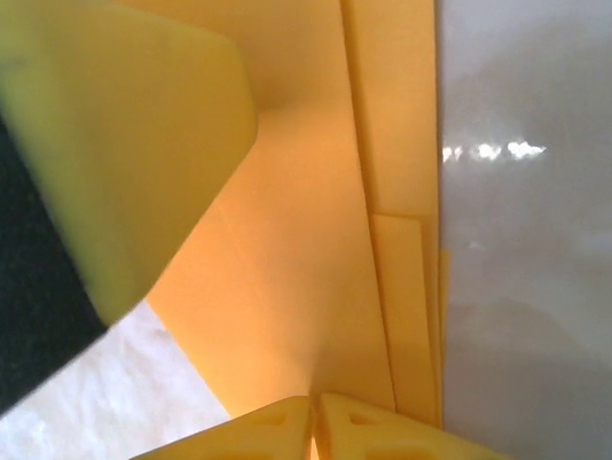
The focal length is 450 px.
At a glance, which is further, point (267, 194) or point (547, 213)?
point (267, 194)

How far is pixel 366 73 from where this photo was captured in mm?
70

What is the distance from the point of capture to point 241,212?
0.089 m

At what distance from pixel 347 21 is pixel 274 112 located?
1.9 cm

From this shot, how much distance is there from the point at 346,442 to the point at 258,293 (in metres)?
0.035

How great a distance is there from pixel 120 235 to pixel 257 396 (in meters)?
0.067

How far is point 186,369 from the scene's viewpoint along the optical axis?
112mm

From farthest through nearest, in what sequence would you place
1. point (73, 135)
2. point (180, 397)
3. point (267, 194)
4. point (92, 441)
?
point (92, 441) → point (180, 397) → point (267, 194) → point (73, 135)

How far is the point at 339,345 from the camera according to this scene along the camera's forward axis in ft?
0.278

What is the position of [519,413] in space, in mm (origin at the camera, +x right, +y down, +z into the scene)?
(34, 29, 70)

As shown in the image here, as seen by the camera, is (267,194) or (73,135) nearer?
(73,135)

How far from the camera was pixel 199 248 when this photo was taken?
9.9cm

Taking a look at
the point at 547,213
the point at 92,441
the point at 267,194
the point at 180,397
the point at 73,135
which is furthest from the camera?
the point at 92,441

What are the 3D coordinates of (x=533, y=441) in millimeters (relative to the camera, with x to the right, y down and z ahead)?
(37, 34, 70)

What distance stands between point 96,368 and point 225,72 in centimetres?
10.8

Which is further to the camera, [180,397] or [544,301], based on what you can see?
[180,397]

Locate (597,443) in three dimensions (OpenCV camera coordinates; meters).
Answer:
(0.044, 0.032, 0.065)

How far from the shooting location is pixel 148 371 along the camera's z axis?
120 millimetres

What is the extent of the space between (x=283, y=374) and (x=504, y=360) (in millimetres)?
45

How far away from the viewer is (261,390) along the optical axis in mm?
100

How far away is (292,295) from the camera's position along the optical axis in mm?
88

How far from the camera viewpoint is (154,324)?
0.115m
